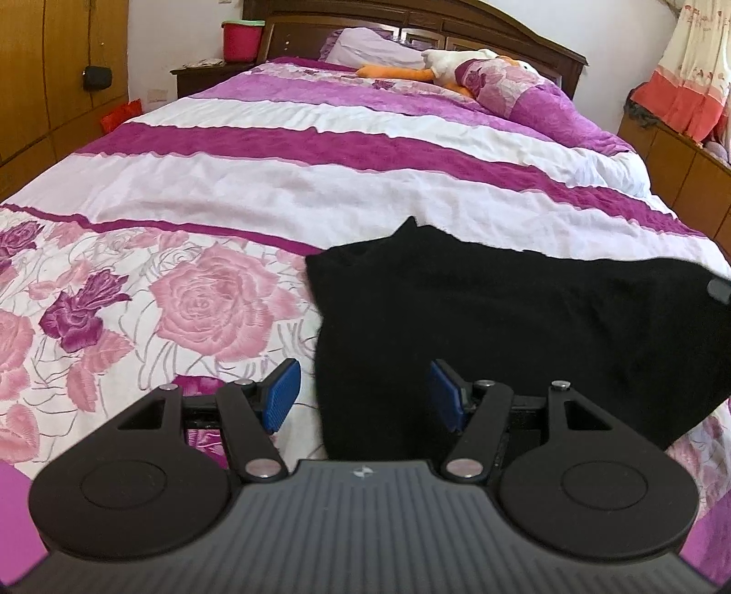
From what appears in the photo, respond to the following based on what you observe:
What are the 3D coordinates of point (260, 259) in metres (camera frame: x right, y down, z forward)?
(-0.090, -0.025, 0.285)

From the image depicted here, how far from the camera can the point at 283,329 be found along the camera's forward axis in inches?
9.17

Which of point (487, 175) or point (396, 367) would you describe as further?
point (487, 175)

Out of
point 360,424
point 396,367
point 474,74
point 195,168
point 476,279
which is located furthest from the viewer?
point 474,74

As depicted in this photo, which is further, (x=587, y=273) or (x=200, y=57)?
(x=200, y=57)

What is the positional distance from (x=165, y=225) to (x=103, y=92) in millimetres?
2207

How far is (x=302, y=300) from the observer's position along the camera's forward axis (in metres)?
0.258

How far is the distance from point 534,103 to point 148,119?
1.085 meters

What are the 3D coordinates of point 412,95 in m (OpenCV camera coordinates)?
(0.167, -0.677, 1.058)

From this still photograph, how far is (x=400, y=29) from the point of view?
149.5cm

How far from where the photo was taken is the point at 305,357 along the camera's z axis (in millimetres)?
220

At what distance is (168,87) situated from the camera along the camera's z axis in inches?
68.17

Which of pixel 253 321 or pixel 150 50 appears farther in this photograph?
pixel 150 50

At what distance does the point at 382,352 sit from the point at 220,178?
30.6 cm

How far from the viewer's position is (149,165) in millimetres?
416

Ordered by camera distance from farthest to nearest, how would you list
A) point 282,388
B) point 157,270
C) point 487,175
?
point 487,175, point 157,270, point 282,388

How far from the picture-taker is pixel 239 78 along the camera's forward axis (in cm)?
106.5

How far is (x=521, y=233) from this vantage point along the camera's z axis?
1.216ft

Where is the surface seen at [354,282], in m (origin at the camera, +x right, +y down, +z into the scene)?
(-0.008, -0.005, 0.270)

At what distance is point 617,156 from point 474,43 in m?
1.316

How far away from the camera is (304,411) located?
189 mm

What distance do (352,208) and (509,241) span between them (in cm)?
17.8

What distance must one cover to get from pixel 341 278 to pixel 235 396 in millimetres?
184
